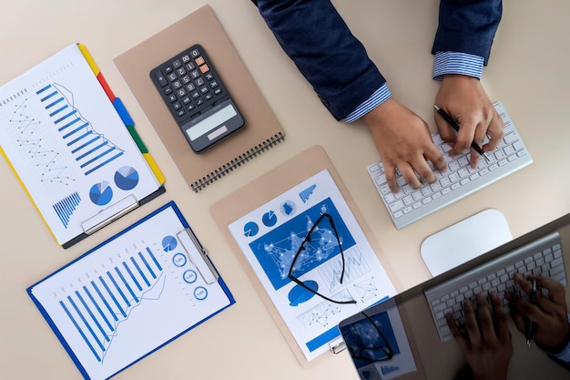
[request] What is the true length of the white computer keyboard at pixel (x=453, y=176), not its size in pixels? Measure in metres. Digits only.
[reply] 0.27
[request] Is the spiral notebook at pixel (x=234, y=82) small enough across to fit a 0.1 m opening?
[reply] No.
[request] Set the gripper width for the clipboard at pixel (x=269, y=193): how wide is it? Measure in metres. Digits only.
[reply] 0.27
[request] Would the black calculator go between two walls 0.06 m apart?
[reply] No.
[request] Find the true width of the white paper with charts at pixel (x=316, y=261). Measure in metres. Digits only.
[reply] 0.21
